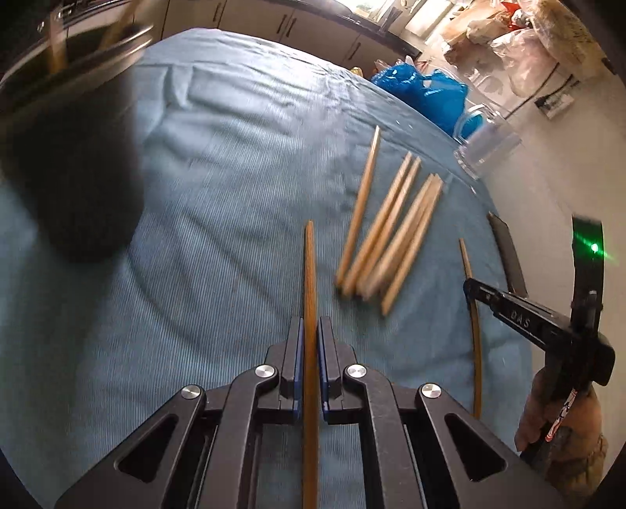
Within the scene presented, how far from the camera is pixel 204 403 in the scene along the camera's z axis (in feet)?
0.20

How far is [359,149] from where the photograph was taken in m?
0.23

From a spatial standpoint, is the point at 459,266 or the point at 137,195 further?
the point at 459,266

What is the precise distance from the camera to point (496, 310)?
13.9 centimetres

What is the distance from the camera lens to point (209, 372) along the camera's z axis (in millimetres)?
99

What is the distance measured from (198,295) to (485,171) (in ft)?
1.83

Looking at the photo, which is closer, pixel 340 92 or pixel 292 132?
pixel 292 132

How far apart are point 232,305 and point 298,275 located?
1.71 inches

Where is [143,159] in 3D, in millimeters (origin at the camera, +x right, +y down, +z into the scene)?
(-115, -71, 125)

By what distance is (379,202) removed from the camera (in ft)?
0.68

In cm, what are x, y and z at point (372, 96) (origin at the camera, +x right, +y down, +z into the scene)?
(10.9, -29.2, 34.1)

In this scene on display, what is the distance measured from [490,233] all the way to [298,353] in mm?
400

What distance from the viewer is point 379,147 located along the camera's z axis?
25.6 cm

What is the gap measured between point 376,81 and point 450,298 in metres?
0.75

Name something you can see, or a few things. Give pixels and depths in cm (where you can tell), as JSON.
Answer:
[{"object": "dark holder", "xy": [70, 156]}, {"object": "wooden chopstick", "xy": [310, 297], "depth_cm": 13.6}]

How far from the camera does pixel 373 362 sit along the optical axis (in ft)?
0.46

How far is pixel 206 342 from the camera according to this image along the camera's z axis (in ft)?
0.35

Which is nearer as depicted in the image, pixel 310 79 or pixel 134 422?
pixel 134 422
